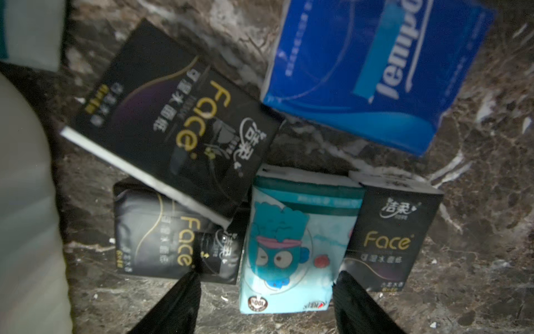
Input: Is this statement false or true: the blue pack seen at column 376, row 73 is not to the right of the teal-white pack seen at column 288, row 245?
Output: false
Input: After turning this image a quarter turn clockwise, is the teal-white pack seen at column 288, row 245 above or below the blue pack seen at column 376, row 73?
Output: above
